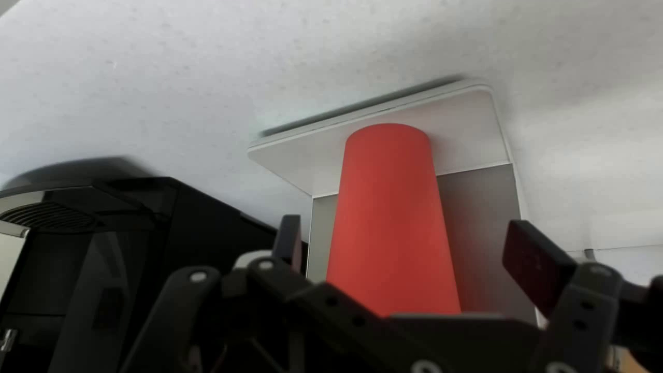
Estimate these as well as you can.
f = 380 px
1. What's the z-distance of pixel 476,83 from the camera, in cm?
About 21.1 cm
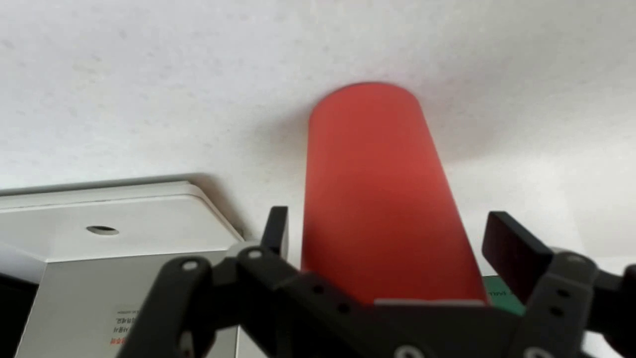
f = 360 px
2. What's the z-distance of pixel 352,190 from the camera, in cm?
About 13.8 cm
